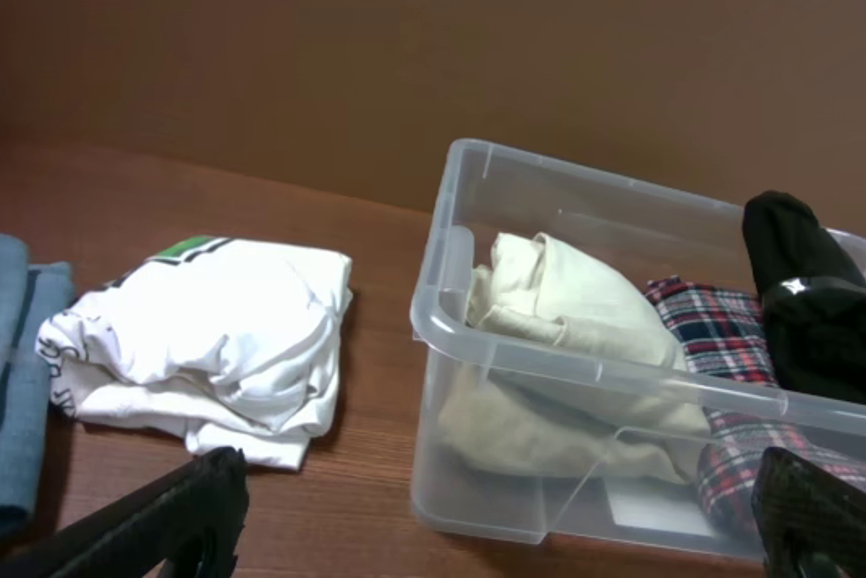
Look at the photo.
Q1. Which side of the fingers is the white garment seen at [188, 352] on, and how far over? No need to be exact. Spell it out.
A1. seventeen centimetres to the left

Q2. left or right of the gripper, the plaid garment seen at [709, 316]?
A2. right

Q3. Along the approach axis only, how far from the fingertips to the white garment seen at [188, 352]? No need to be exact. Spell it out.
A3. sixteen centimetres

Q4. Compute the lateral displacement of the blue garment seen at [15, 368] from the center of the fingertips. No need to be exact. Spell it out.
A4. twenty-four centimetres to the left

